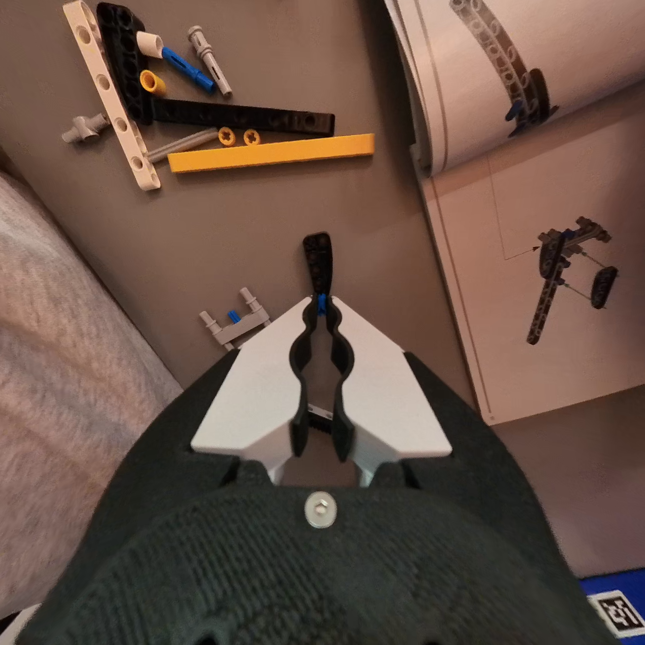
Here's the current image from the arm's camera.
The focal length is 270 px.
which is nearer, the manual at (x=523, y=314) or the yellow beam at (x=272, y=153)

the yellow beam

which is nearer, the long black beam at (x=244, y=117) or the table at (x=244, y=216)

the long black beam

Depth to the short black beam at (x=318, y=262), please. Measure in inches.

~6.0 in

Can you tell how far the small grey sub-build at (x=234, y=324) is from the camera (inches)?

~6.8 in

